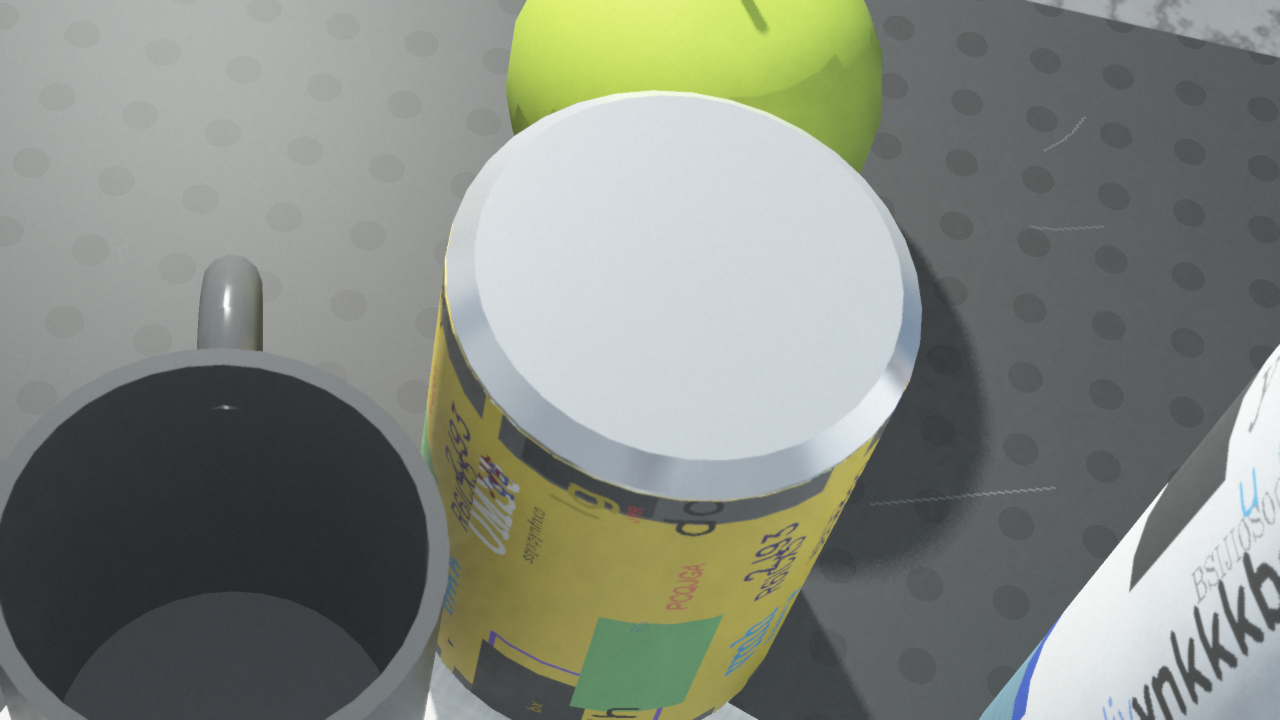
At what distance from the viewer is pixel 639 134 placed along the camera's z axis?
32.1 cm

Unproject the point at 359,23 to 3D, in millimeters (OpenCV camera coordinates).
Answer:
(-64, -77, 465)

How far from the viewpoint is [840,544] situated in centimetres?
41.5

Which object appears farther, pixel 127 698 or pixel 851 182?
pixel 127 698

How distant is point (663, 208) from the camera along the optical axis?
0.314 m

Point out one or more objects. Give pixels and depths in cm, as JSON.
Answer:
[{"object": "can", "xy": [653, 399], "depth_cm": 29.7}]

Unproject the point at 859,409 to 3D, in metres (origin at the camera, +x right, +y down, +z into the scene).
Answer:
(0.032, 0.007, 0.302)

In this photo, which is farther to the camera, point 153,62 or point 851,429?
point 153,62

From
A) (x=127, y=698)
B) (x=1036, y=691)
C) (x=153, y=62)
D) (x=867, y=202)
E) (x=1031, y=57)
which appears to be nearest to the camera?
(x=867, y=202)

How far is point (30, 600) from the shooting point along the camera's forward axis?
326mm

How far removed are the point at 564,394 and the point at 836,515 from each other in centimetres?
6.1

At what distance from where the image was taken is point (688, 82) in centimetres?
38.6

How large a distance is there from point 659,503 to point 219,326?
8.2 centimetres

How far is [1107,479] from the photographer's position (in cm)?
43.2

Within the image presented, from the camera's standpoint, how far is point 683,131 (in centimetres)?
32.3

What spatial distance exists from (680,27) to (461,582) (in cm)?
11.4

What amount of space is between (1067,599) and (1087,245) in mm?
90

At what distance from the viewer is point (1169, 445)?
43.9cm
